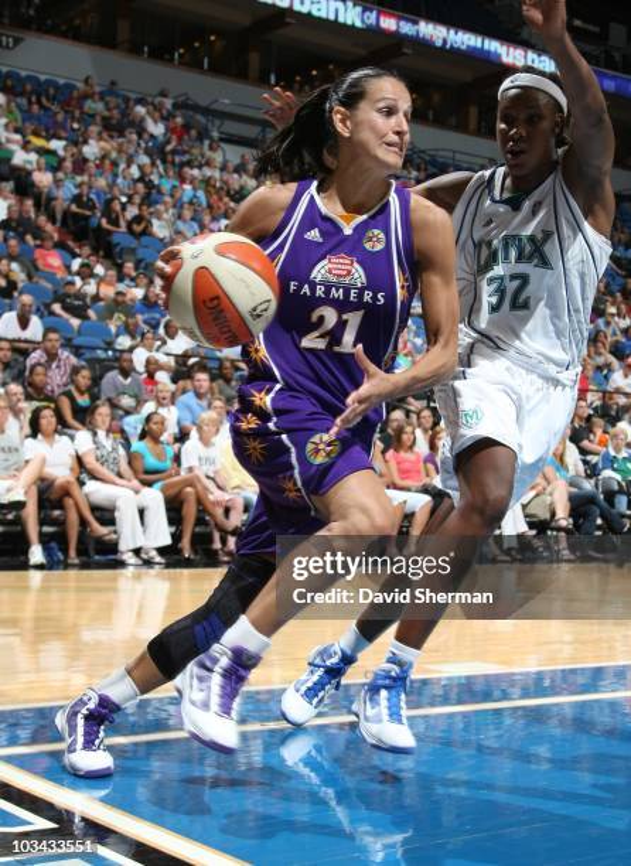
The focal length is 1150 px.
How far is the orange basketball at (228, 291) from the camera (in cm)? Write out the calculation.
Endpoints: (221, 231), (221, 350)
Real size: about 30.3 cm
Size in pixels = 350 - 231 = 119 px
Depth = focal length * real size / size in pixels = 1150 * 30.3 / 119 = 292.8 cm
